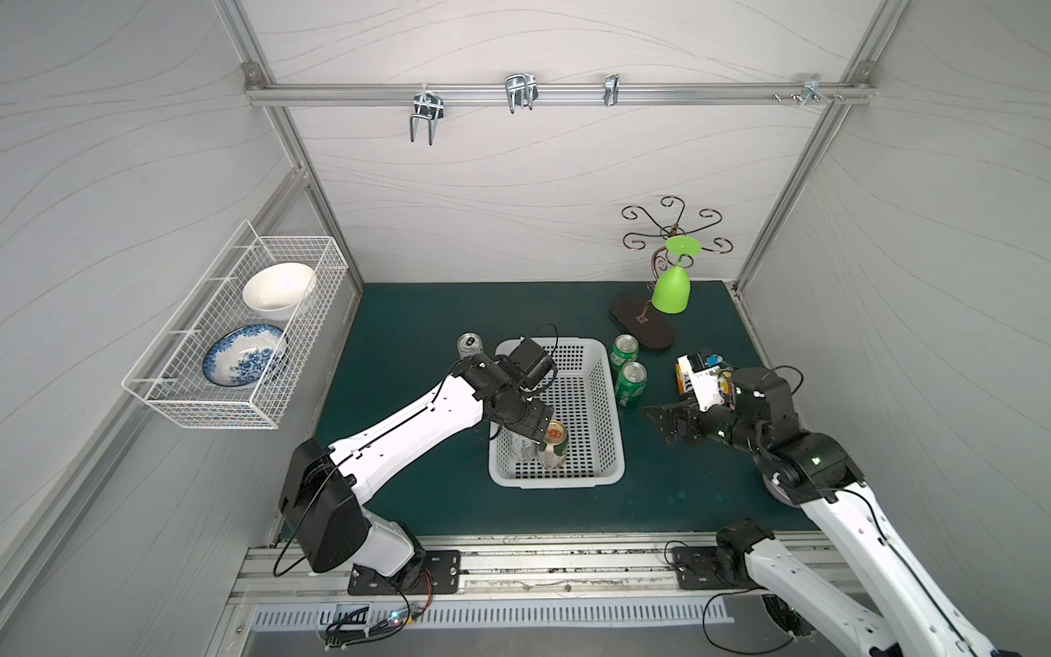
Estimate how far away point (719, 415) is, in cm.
60.7
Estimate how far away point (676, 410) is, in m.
0.632
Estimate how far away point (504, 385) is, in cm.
54.9
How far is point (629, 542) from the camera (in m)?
0.807
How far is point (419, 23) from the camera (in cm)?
75.6
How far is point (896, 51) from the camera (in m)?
0.762
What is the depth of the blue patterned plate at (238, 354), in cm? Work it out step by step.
Edges: (222, 385), (253, 324)
Physical size ≈ 10.4 cm
Size in pixels = √((253 - 222)² + (385 - 324)²) = 68 px
Focal length ≈ 400 px
Depth = focal length × physical size / size in pixels = 400 × 10.4 / 68 = 61.2 cm
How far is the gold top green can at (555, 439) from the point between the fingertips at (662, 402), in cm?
22.5
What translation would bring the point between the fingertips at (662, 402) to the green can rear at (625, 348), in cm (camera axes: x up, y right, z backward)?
8.3, -1.4, -23.3
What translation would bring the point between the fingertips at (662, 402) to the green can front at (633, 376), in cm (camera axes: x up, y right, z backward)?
2.3, -1.0, -18.1
